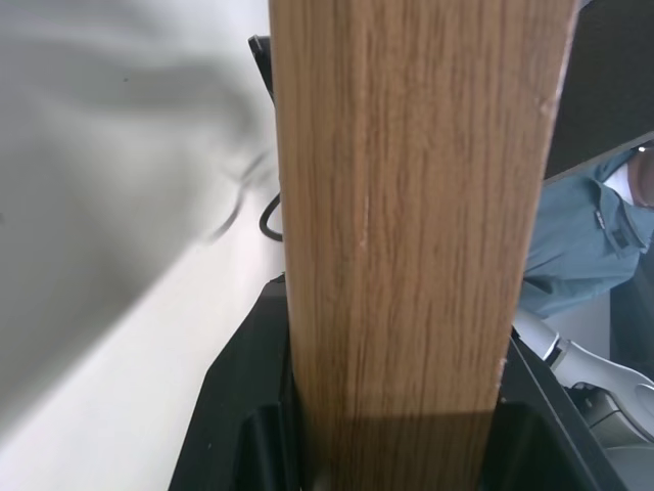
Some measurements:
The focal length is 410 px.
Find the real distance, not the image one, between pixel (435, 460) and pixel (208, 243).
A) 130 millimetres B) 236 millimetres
B
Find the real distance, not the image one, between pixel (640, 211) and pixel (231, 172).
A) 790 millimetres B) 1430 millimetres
A
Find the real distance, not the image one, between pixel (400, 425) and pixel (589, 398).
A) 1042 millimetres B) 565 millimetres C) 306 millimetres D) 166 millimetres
C
